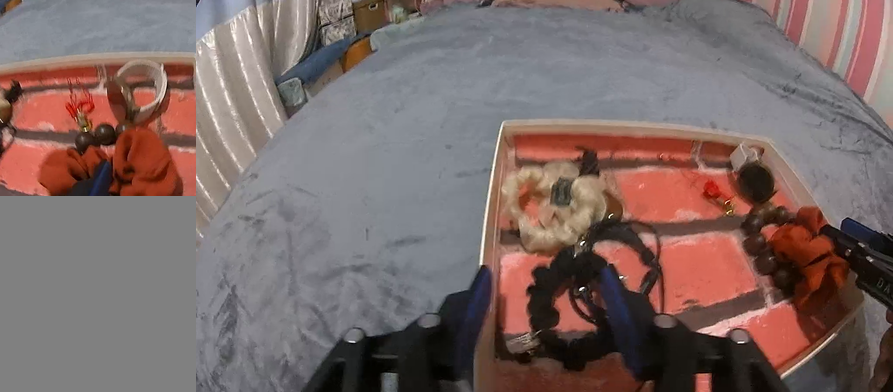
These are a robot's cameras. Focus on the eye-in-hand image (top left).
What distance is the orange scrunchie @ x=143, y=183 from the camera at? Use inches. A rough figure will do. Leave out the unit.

4

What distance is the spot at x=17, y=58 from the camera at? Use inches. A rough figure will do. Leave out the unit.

16

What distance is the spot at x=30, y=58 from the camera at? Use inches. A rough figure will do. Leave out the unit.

15

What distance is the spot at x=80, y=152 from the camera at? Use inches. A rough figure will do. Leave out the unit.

7

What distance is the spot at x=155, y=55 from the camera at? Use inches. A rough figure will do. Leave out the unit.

9

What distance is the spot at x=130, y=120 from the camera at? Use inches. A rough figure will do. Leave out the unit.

8

